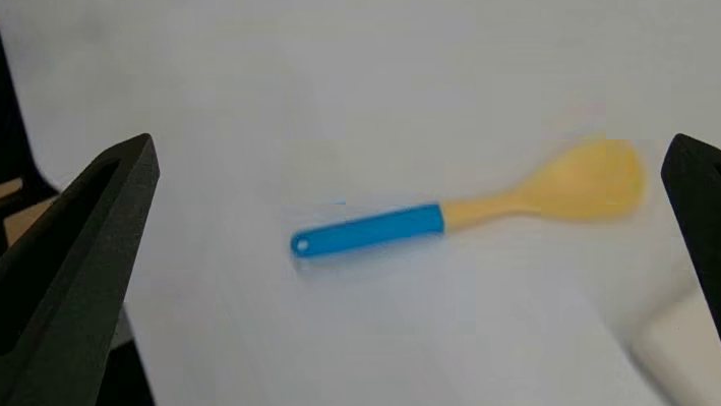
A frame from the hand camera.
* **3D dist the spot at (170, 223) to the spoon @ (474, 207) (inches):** 6.9
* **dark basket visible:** nope
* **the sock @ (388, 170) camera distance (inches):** no sock in view
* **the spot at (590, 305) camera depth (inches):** 13.7
